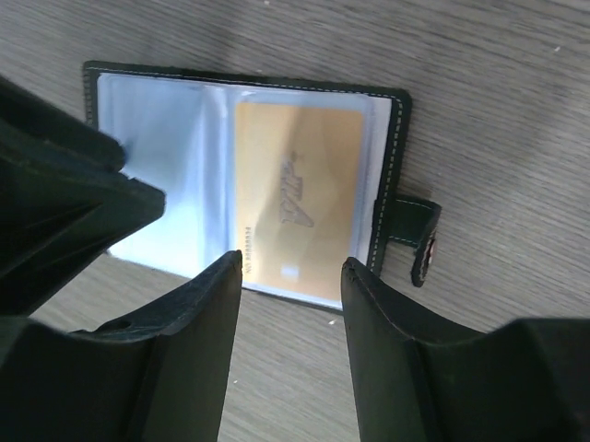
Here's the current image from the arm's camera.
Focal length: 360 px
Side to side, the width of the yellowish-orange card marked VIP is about 2 in.
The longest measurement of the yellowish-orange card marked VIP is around 3 in.
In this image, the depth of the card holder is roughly 6 in.
